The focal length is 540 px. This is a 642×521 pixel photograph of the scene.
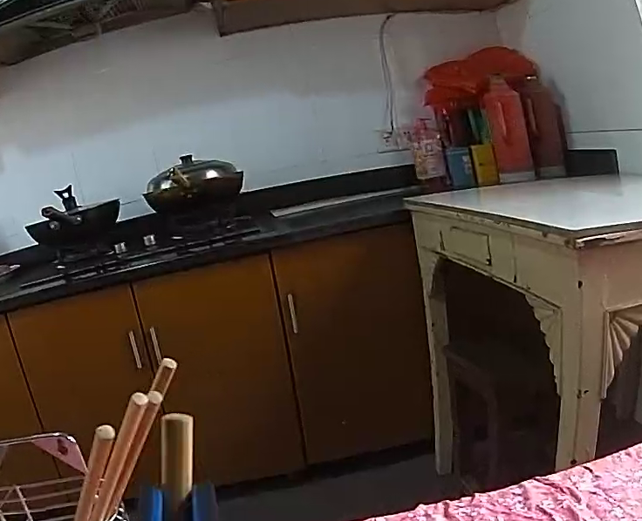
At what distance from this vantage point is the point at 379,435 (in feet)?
5.053

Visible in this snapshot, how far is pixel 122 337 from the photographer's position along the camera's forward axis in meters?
1.348

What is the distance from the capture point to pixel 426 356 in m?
1.520

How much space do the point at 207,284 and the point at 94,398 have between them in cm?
45.7

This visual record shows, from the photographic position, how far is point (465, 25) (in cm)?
198.9

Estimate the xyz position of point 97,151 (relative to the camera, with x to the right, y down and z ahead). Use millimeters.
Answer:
(-775, -419, 1792)

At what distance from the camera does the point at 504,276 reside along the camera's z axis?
91.6cm

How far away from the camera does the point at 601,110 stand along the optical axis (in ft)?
5.102

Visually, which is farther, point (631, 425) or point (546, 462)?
point (631, 425)

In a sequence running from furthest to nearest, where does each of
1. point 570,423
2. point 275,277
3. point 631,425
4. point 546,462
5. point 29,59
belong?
point 29,59, point 631,425, point 275,277, point 546,462, point 570,423

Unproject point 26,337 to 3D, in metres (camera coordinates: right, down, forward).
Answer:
(-0.796, 0.193, 1.292)

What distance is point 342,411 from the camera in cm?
150.3

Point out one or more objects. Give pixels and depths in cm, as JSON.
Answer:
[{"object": "cream side table", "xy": [614, 287], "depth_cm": 68.4}]

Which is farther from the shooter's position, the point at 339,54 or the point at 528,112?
the point at 339,54

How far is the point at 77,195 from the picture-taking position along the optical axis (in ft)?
5.896

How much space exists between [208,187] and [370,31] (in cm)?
93.9

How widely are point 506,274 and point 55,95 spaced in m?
1.638

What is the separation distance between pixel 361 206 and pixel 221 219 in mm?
441
